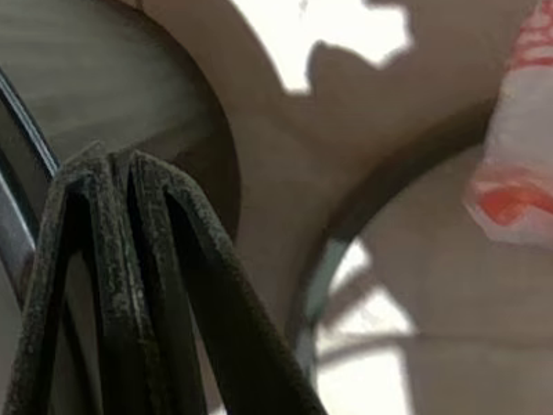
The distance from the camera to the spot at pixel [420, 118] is 0.389m.
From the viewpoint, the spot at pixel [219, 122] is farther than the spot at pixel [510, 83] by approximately 0.097m.
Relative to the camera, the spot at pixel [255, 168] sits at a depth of 0.403m.
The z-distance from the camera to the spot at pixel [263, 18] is 0.391m.
